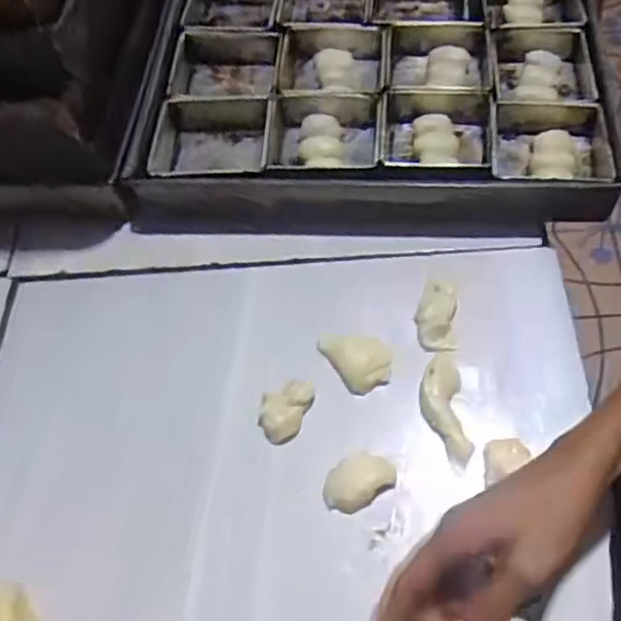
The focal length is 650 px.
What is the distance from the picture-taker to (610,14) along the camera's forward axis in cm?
190.3

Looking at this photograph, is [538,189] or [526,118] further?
[526,118]

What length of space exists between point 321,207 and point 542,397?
285 mm

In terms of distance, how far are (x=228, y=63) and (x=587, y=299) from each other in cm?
116.1

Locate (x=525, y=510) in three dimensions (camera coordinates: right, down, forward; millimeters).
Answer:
(119, 111, 350)

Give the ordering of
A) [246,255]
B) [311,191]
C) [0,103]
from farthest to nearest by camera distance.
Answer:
[246,255] > [311,191] > [0,103]

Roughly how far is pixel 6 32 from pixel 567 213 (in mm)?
465

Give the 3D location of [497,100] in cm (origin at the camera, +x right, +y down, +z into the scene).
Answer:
(18.5, -20.8, 61.1)

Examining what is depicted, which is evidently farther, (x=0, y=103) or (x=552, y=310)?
(x=552, y=310)

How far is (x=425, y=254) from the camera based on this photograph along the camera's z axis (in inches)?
23.52

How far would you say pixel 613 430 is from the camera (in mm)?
366

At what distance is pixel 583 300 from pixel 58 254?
1290 mm

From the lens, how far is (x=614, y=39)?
1.871 m

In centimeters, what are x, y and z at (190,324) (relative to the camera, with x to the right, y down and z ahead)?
(-11.6, 1.3, 66.4)

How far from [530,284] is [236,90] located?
0.387 meters

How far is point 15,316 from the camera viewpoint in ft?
1.991

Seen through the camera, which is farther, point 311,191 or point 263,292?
point 263,292

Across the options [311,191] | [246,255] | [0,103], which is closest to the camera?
[0,103]

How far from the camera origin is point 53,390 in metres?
0.621

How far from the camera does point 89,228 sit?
642 mm

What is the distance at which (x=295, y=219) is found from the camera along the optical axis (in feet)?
1.996

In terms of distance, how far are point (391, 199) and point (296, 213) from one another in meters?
0.091

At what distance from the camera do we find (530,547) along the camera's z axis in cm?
33.5
